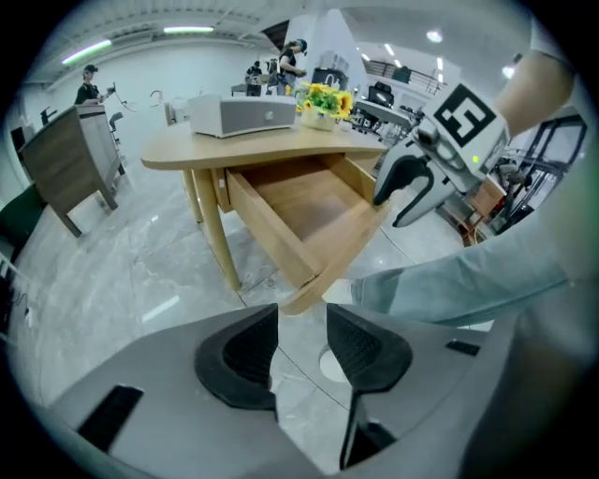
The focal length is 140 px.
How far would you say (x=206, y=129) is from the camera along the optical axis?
0.21m

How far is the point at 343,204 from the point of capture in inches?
13.88

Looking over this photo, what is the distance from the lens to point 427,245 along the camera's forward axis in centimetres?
88.8

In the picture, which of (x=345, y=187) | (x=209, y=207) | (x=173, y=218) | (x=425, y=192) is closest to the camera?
(x=425, y=192)

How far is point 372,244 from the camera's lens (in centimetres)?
76.4

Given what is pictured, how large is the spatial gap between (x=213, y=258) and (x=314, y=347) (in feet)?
1.70

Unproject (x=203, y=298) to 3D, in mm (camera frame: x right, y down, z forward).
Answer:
(-363, 225, 426)

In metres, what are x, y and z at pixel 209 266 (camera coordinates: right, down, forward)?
(-0.383, 0.117, 0.505)

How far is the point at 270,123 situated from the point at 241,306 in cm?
56.4

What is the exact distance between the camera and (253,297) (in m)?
0.48

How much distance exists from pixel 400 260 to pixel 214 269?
3.114ft

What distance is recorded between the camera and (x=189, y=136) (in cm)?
21.4

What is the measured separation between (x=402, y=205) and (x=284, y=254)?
4.815ft

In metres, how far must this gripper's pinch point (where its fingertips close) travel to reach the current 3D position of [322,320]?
0.45

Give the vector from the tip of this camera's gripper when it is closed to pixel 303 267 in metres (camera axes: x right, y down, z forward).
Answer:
(-0.008, -0.016, 0.063)

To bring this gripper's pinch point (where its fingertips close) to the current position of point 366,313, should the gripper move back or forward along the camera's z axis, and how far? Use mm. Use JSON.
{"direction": "back", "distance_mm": 33}

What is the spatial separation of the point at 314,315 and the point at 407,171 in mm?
510

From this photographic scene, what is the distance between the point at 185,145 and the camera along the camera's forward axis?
17.6 cm

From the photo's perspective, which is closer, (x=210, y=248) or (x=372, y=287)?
(x=372, y=287)

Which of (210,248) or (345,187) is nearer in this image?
(345,187)

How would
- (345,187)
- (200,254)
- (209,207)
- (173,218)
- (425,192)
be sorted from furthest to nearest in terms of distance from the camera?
(173,218) > (200,254) > (345,187) > (209,207) > (425,192)

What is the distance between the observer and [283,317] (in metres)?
0.46

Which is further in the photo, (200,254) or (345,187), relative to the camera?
(200,254)

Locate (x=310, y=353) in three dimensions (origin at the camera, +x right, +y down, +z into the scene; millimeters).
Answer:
(23, 391, 395)

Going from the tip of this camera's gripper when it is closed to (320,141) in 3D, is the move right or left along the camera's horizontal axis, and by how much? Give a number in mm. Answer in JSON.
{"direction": "right", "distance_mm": 32}

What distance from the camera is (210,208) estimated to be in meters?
0.26

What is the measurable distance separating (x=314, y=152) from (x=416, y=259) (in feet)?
3.07
